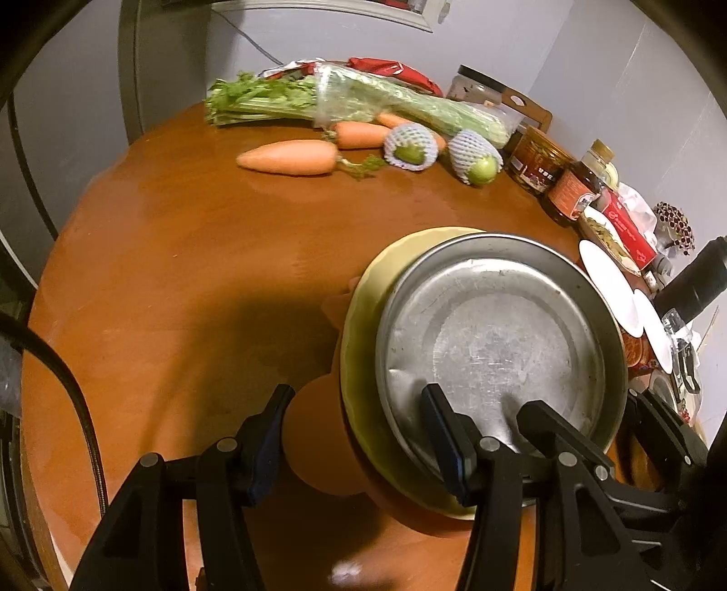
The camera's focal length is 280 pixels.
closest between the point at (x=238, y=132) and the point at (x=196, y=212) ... point at (x=196, y=212)
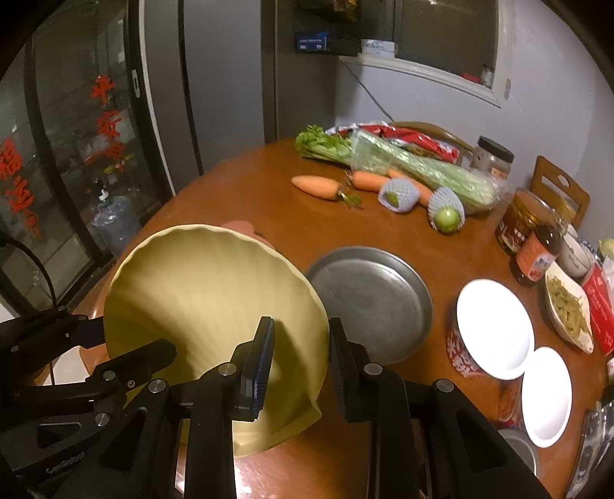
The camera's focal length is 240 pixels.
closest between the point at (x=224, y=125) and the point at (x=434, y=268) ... point at (x=434, y=268)
